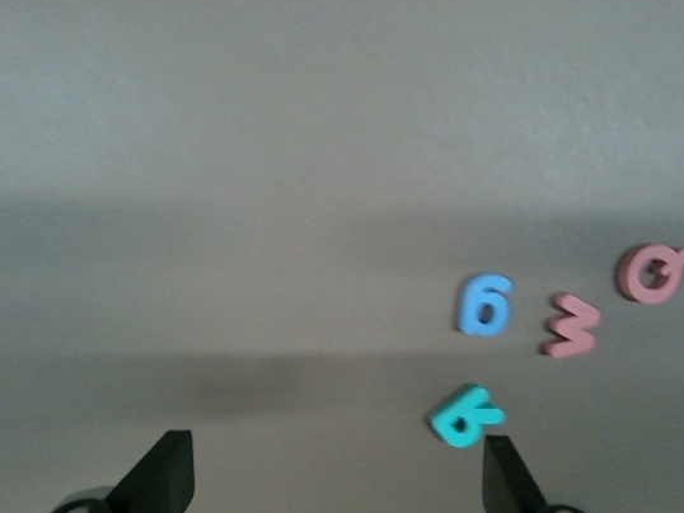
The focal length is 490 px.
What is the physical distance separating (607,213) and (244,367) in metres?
0.209

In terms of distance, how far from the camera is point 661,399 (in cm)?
27.8

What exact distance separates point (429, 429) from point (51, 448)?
0.647ft

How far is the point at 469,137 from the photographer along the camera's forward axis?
9.65 inches

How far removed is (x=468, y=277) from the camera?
0.257m

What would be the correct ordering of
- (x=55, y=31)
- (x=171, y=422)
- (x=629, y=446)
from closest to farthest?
(x=55, y=31) < (x=171, y=422) < (x=629, y=446)

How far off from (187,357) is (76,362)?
0.174 feet

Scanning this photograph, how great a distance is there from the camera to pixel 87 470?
0.258 m

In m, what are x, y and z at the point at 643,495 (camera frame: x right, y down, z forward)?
(0.187, 0.149, 0.288)

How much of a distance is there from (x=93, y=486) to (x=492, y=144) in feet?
0.894

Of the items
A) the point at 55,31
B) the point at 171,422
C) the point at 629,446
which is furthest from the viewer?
the point at 629,446

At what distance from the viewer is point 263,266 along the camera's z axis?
248mm

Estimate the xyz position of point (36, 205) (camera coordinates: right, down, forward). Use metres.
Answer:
(-0.141, -0.024, 0.235)

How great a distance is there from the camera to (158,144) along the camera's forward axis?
0.235 meters

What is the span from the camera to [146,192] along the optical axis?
0.238 metres

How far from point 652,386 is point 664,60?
182mm

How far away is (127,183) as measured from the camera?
0.237 metres

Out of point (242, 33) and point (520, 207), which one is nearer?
point (242, 33)

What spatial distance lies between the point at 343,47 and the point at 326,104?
0.090 ft

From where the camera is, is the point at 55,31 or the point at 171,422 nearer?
the point at 55,31

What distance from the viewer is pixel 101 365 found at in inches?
9.83

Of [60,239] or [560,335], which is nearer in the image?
[60,239]

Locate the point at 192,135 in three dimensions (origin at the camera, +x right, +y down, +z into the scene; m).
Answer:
(-0.069, -0.056, 0.235)
